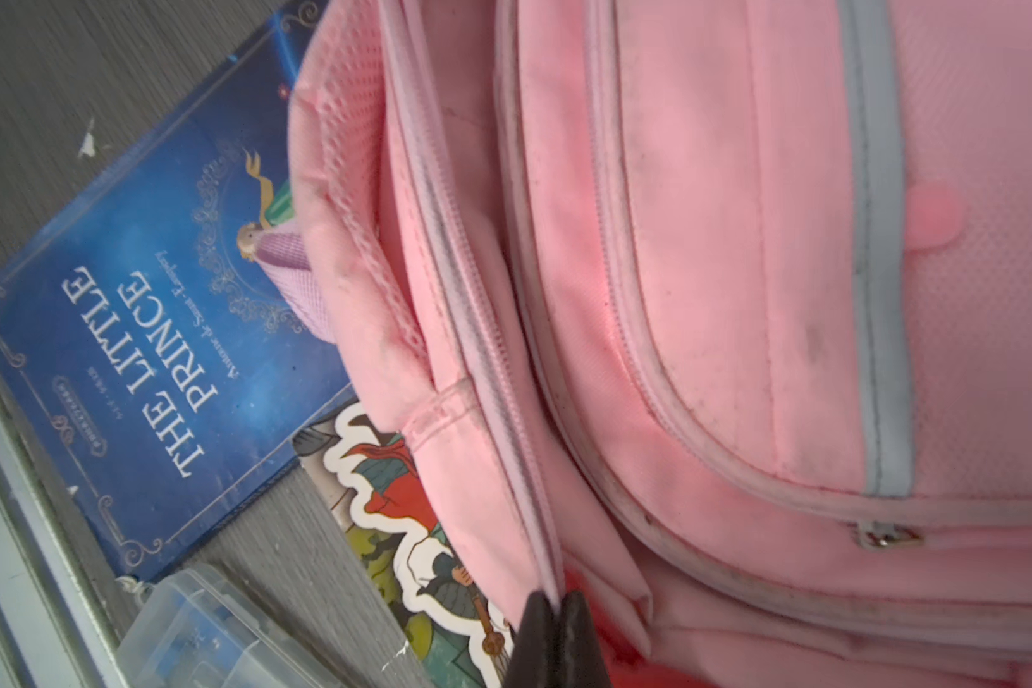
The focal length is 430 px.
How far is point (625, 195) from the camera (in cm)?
10.0
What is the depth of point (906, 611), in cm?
10.0
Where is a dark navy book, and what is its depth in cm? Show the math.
Position in the image: (159, 361)
Edges: (112, 166), (333, 405)
Apparent size = √((333 − 112)² + (405 − 166)²) = 326 px
Physical size ≈ 14.7 cm
Distance from the camera = focal length × physical size ÷ apparent size = 430 × 14.7 ÷ 326 = 19.4 cm
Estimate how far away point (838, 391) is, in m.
0.090
